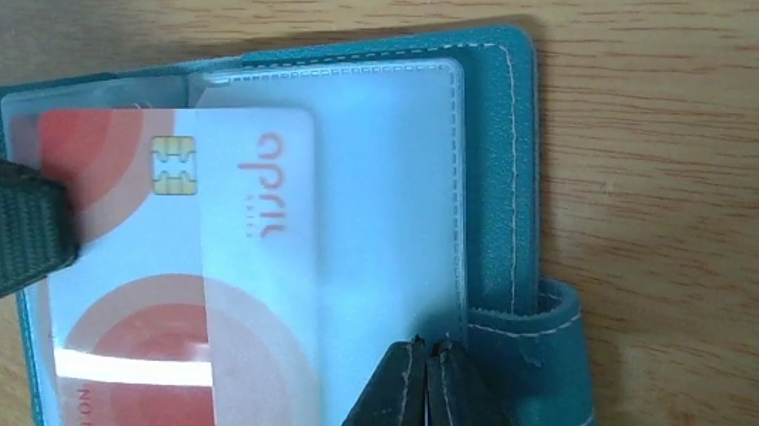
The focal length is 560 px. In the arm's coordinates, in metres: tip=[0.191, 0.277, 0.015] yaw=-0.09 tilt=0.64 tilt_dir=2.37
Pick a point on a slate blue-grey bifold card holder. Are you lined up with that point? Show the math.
Slate blue-grey bifold card holder: pixel (520, 317)
Going straight down, the gripper lands at: (452, 355)
Offset right in the picture ≈ 0.017 m
Offset up in the picture ≈ 0.013 m
Picture right, in the arm's axes = (cos(yaw), sin(yaw)) = (cos(-0.09), sin(-0.09)) = (0.996, -0.090)
Picture up, in the arm's axes = (-sin(yaw), cos(yaw)) = (0.090, 0.996)
Move = offset right × picture right + offset up × picture up = 0.017 × (0.996, -0.090) + 0.013 × (0.090, 0.996) = (0.018, 0.011) m
Target = tip + move = (0.191, 0.277) + (0.018, 0.011) = (0.209, 0.288) m
Length of the move = √(0.018² + 0.011²) = 0.021 m
Lined up (within 0.02 m)? 0.021 ≥ 0.02, so no
